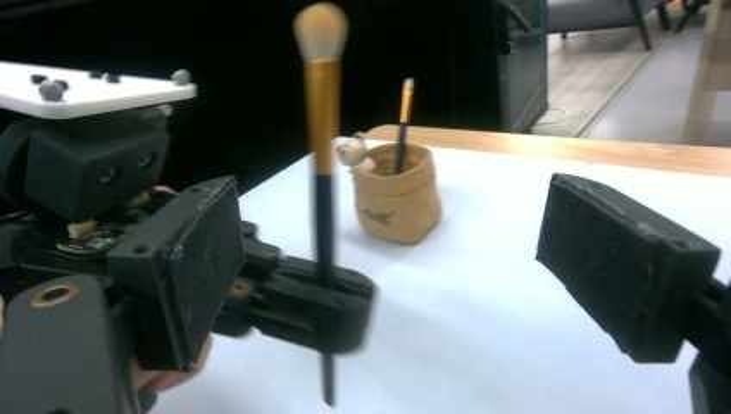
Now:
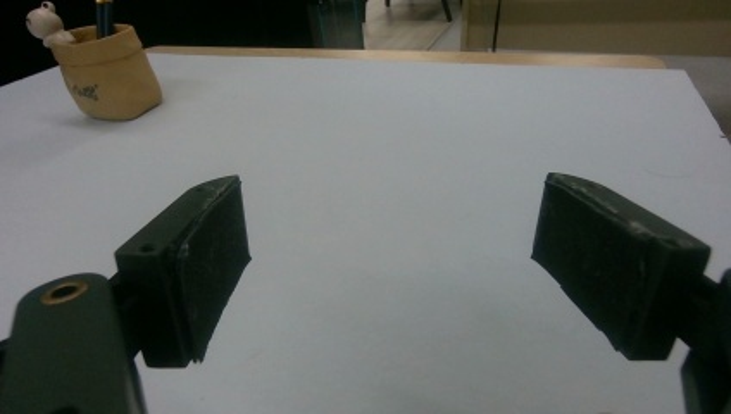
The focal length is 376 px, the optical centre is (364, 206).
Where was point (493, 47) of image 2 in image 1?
out of view
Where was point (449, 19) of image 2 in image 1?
[647, 48]
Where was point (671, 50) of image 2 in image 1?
out of view
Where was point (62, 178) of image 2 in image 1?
[374, 330]
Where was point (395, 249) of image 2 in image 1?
out of view
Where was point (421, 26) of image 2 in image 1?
[609, 59]
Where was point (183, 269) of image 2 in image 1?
on the gripper
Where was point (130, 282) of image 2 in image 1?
on the gripper
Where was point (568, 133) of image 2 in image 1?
out of view
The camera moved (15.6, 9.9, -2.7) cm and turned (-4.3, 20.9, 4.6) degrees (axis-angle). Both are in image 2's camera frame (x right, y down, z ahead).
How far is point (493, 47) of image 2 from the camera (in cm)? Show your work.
Match in image 1: out of view, so can't triangulate
Estimated depth ≈ 144.8 cm
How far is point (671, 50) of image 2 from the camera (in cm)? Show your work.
Match in image 1: out of view, so can't triangulate
Estimated depth ≈ 126.9 cm
